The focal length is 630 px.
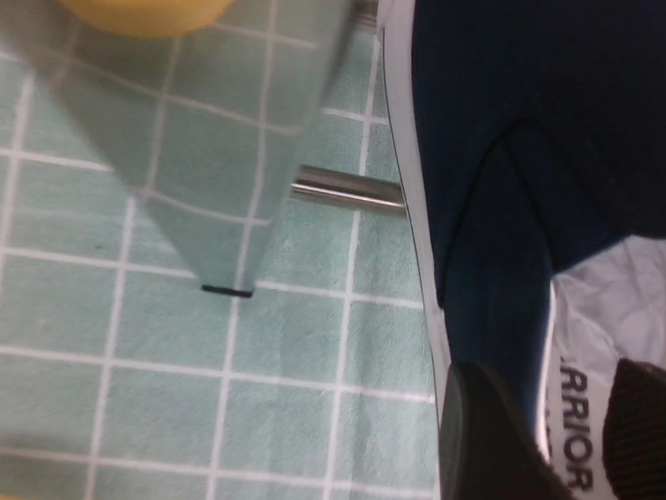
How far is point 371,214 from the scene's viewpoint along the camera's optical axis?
27.5cm

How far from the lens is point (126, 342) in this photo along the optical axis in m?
0.26

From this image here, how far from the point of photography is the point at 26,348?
9.79 inches

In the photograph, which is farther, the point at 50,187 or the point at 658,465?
the point at 50,187

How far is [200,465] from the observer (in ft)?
0.83

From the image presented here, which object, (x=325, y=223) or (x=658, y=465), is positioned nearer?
(x=658, y=465)

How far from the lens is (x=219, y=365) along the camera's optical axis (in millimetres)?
259

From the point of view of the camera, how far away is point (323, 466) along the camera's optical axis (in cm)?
26.1

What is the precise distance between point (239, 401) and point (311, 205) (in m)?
0.09

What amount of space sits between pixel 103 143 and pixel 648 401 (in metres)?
0.23

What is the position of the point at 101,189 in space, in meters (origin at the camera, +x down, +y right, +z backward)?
(-0.025, -0.097, -0.260)

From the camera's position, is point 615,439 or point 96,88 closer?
point 615,439

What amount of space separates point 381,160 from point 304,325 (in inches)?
3.15

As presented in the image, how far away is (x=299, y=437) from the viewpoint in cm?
26.0

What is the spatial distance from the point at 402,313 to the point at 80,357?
0.444 feet

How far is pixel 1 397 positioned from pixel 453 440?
0.688 feet

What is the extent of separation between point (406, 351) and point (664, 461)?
0.17 m

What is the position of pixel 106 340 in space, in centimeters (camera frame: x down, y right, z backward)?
(3.7, -9.3, -25.4)

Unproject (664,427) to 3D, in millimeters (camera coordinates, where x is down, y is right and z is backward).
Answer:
(28, 52, -101)

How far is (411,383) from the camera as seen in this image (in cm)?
27.0

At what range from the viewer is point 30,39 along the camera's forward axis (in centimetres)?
26.3
